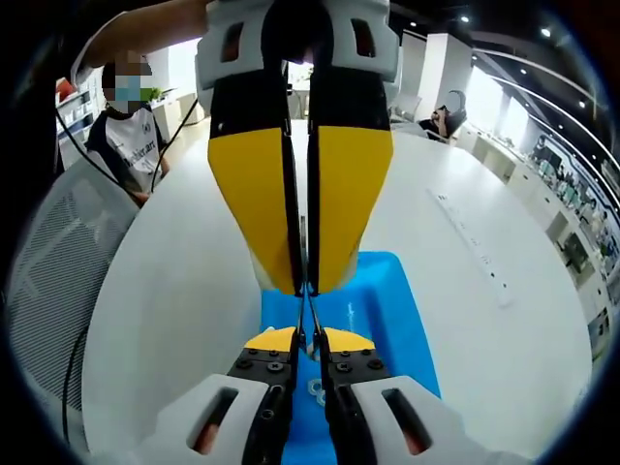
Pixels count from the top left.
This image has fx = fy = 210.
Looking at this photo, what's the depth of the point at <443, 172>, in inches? approximately 18.5 inches
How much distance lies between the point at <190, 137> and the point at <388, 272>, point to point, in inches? approximately 132.0 inches
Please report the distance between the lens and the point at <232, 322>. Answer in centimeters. approximately 17.5 centimeters
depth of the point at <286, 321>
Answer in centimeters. approximately 17.9 centimeters
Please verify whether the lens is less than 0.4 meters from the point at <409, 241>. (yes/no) yes
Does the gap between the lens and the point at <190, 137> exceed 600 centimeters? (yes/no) no
